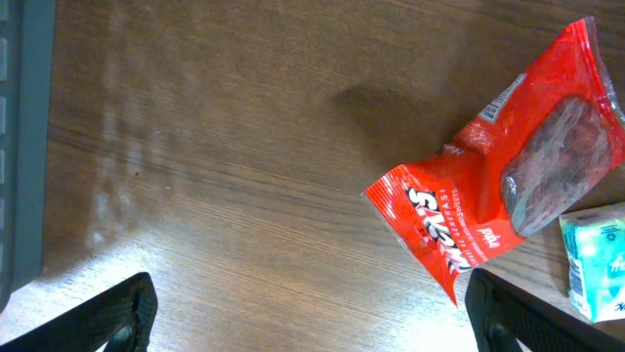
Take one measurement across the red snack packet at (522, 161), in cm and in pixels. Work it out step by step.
True size ~ 7.6 cm
Edges: (481, 112), (564, 210)
Apparent size = sqrt((564 - 481)**2 + (210 - 112)**2) = 128 px
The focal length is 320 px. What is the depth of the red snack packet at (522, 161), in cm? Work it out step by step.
Depth = focal length * true size / apparent size = 320 * 7.6 / 128 = 19.0 cm
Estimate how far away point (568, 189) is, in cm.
18.4
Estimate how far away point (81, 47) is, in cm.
24.3
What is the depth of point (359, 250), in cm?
25.4
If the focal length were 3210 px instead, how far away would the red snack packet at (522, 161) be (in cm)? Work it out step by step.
Depth = focal length * true size / apparent size = 3210 * 7.6 / 128 = 190.6 cm
